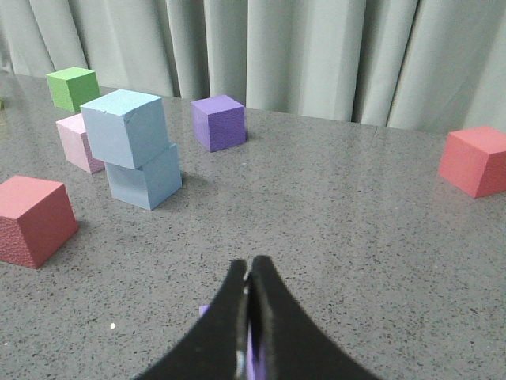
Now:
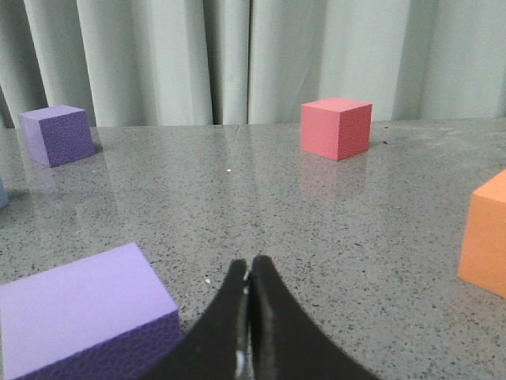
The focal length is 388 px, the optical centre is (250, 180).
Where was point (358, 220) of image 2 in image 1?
[480, 281]
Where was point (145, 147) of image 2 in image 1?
[287, 142]
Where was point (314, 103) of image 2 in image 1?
[463, 132]
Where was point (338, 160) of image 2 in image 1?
[476, 197]
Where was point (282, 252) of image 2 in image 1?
[399, 300]
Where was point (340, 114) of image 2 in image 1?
[489, 155]
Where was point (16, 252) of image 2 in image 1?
[190, 238]
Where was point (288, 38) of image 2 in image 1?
[452, 46]
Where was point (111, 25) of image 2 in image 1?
[274, 17]
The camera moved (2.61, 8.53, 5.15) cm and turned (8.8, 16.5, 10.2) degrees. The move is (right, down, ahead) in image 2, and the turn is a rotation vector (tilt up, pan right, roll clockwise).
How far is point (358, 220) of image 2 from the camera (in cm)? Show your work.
Match in image 1: (480, 281)
Lens distortion: small
With the camera's turn undone = (480, 281) rotated by (-8.8, -16.5, -10.2) degrees = (372, 301)
Shift in y = 301 - 220 = 81 px
Pixels from centre = 301 - 180 = 121 px
Depth = (focal length · move down - pixels from centre · move ahead) / shift = (388 · 8.53 - 121 · 5.15) / 81 = (3309.64 - 623.15) / 81 = 2686.49 / 81 = 33.2 cm
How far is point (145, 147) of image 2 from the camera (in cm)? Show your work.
Match in image 1: (287, 142)
Lens distortion: small
With the camera's turn undone = (287, 142) rotated by (-8.8, -16.5, -10.2) degrees = (173, 206)
Shift in y = 206 - 147 = 59 px
Pixels from centre = 206 - 180 = 26 px
Depth = (focal length · move down - pixels from centre · move ahead) / shift = (388 · 8.53 - 26 · 5.15) / 59 = (3309.64 - 133.9) / 59 = 3175.74 / 59 = 53.8 cm
